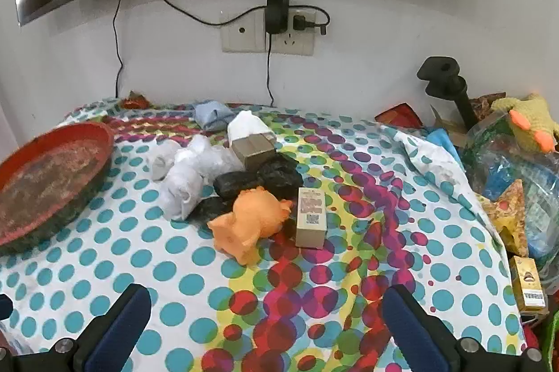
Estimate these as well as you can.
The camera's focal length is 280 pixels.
- Would turning the camera to the right make the red round tray at (39, 176) drift toward the edge of the frame?
- Yes
- In a depth image where larger numbers mean farther from the camera, which would have the larger value, the blue sock at (212, 112) or the orange toy?
- The blue sock
